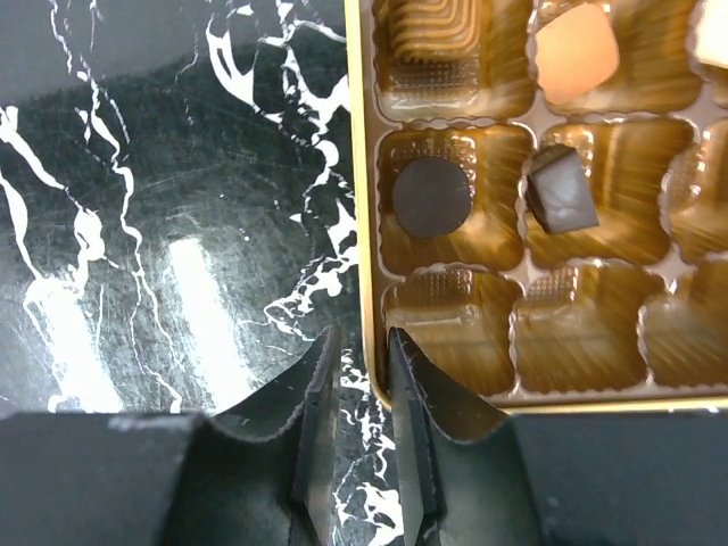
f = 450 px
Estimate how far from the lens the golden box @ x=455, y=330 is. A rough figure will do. 17 cm.
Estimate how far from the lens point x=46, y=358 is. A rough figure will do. 20 cm.
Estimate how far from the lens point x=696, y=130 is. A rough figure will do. 14 cm.
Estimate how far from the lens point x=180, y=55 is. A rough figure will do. 16 cm.
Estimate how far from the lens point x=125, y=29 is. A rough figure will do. 16 cm.
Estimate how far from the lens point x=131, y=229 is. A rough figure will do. 18 cm.
